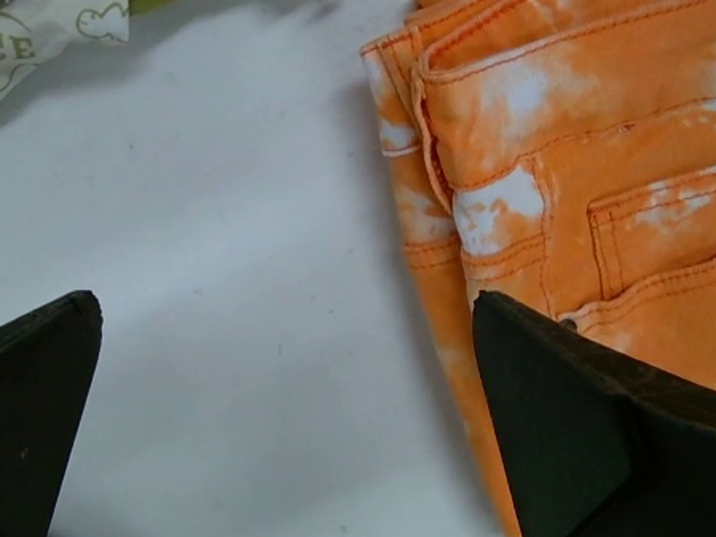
Q1. Estimate the camera's range to the point at (533,166).
(a) 0.098m
(b) 1.029m
(c) 0.215m
(d) 0.471m
A1. c

Q2. If I'm looking through this camera, how far away is the point at (0,450)?
(a) 0.048m
(b) 0.101m
A2. b

Q3. Depth to the point at (667,250), please.
(a) 0.379m
(b) 0.243m
(c) 0.156m
(d) 0.591m
A3. b

Q4. farther from camera: the point at (641,418) or the point at (630,220)?
(a) the point at (630,220)
(b) the point at (641,418)
A4. a

Q5. quick check: the point at (260,306) or the point at (463,311) closer to cam?
(a) the point at (260,306)
(b) the point at (463,311)
A5. b

